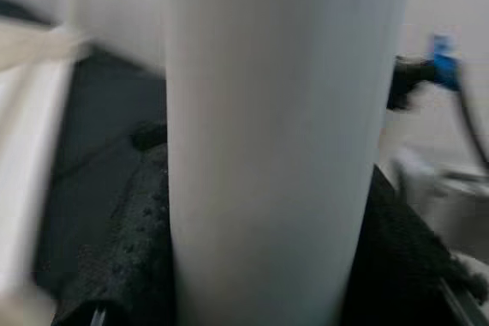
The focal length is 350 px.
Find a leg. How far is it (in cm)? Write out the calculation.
Position in the image: (274, 111)
Edges: (168, 120), (382, 120)
Size in pixels = 382 - 168 = 214 px
Actual size: about 4.0 cm
Depth = focal length * actual size / size in pixels = 350 * 4.0 / 214 = 6.5 cm
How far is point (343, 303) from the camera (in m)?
0.06
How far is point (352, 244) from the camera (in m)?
0.06
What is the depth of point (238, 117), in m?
0.06
